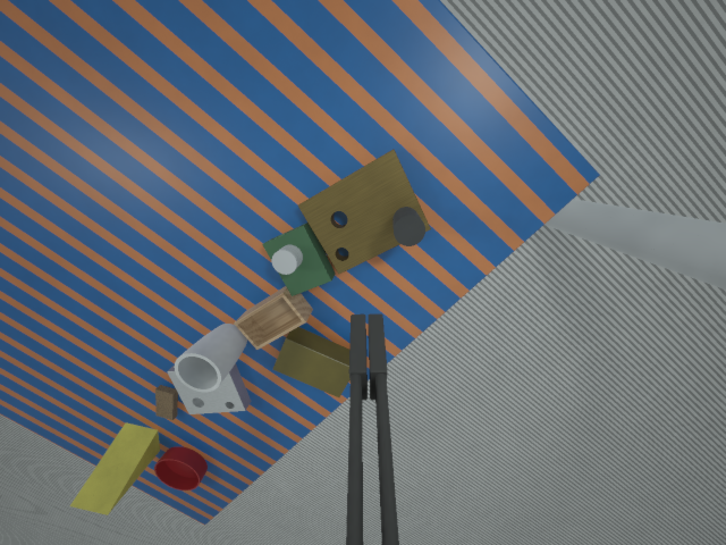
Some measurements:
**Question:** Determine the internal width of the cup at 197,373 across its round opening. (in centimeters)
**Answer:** 4.8

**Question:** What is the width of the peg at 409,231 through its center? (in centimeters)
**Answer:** 2.8

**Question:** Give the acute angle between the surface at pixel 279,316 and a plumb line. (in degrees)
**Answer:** 90

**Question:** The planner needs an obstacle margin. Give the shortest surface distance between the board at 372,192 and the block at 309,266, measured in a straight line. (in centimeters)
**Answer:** 0.4

